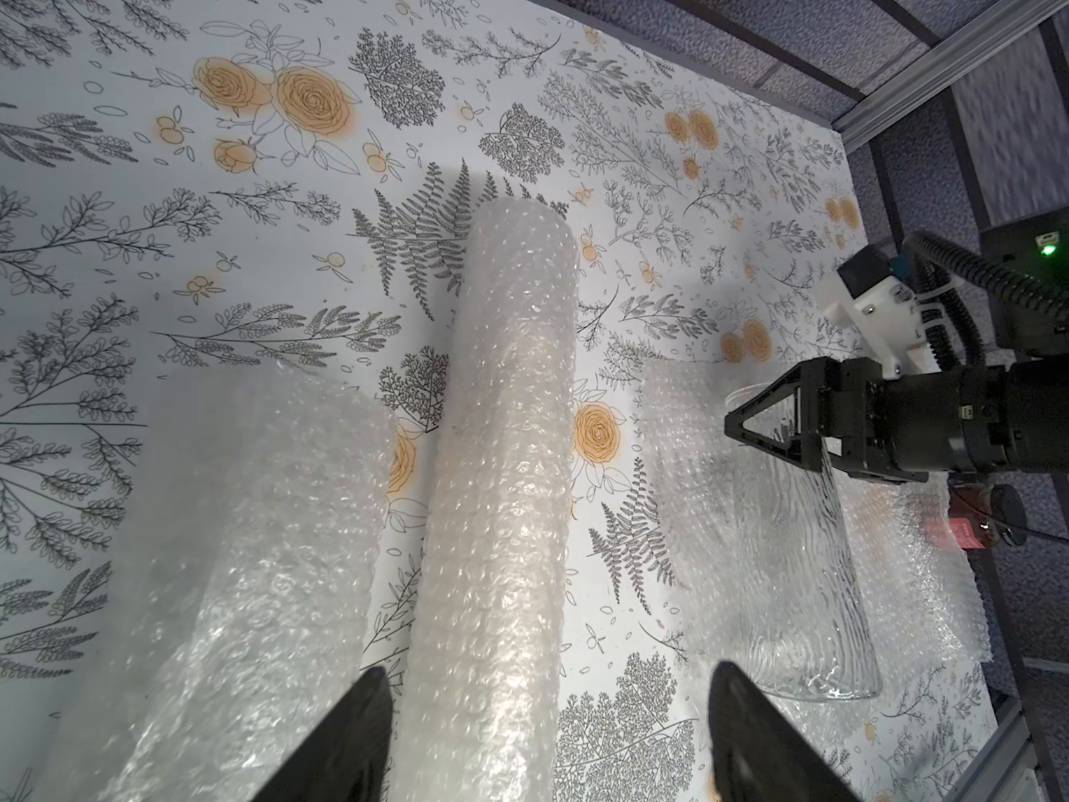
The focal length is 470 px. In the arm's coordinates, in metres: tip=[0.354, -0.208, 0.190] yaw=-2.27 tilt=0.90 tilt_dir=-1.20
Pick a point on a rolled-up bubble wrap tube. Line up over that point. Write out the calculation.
Rolled-up bubble wrap tube: at (470, 789)
Going straight down, the gripper lands at: (367, 616)
Offset right in the image ≈ 0.033 m
Offset up in the image ≈ -0.057 m
Image right, in the arm's axes = (cos(yaw), sin(yaw)) = (cos(-2.27), sin(-2.27)) = (-0.644, -0.765)
Image up, in the arm's axes = (-sin(yaw), cos(yaw)) = (0.765, -0.644)
Move = offset right × image right + offset up × image up = 0.033 × (-0.644, -0.765) + (-0.057) × (0.765, -0.644) = (-0.065, 0.011) m
Target = tip + move = (0.354, -0.208) + (-0.065, 0.011) = (0.289, -0.197) m
Distance to move = √((-0.065)² + 0.011²) = 0.066 m
Lined up to begin with (within 0.02 m)? 0.066 ≥ 0.02, so no
